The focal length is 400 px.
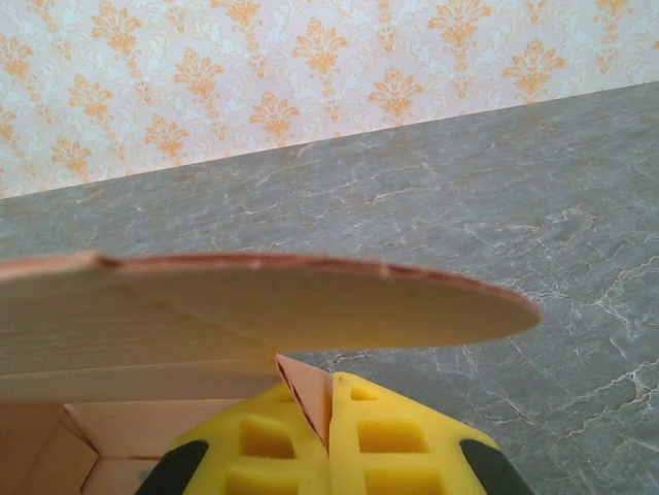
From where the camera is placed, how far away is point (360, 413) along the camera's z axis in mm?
73

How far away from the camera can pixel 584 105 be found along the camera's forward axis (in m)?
0.40

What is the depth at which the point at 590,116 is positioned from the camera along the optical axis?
1.255 feet

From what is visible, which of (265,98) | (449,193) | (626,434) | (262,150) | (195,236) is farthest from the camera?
(262,150)

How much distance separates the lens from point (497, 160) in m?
0.35

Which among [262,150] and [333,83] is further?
[262,150]

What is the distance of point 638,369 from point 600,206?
0.437ft

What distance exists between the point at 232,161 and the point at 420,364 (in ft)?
1.19

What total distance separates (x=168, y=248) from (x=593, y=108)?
1.397 ft

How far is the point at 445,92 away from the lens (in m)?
0.44

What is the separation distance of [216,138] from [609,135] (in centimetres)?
41.4

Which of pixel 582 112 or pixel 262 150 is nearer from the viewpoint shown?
pixel 582 112

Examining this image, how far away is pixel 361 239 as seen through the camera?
30.0cm

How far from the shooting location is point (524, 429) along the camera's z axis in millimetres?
168

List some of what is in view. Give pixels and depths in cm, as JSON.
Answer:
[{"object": "paper box", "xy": [258, 303], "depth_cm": 5.2}]

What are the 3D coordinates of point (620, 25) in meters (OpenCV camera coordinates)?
(0.280, -0.213, 0.390)

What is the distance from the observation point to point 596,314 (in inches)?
8.08

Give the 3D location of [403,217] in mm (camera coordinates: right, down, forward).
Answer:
(54, -21, 313)
